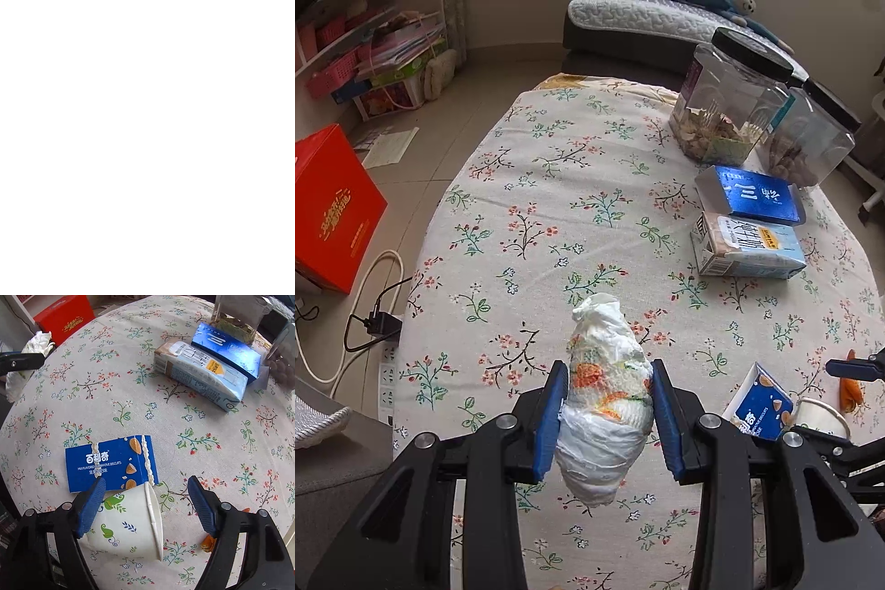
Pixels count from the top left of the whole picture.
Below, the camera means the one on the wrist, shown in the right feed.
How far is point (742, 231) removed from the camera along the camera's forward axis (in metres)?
0.225

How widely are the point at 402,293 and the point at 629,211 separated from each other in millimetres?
476

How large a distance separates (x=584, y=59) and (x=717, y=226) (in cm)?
51.5

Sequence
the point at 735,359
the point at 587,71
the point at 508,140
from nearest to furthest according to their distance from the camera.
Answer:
1. the point at 735,359
2. the point at 508,140
3. the point at 587,71

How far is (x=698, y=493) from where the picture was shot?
0.172m

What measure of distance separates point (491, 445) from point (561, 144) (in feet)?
0.999

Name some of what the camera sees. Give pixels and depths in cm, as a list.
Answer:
- floral tablecloth (568, 191): 26.3 cm

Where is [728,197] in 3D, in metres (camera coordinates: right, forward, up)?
(0.129, 0.228, 0.093)

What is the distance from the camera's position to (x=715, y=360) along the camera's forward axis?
215 mm

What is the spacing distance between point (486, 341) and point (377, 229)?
58.0 cm

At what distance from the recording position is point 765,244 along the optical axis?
0.222 m

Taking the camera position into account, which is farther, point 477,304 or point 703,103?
point 703,103

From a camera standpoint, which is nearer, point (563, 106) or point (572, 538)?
point (572, 538)

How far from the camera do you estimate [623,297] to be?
22.8 centimetres

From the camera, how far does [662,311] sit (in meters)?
0.226

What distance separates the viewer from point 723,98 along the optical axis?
0.213 m

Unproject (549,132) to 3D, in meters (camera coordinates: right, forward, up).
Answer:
(-0.051, 0.297, 0.196)

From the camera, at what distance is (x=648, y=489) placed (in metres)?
0.173
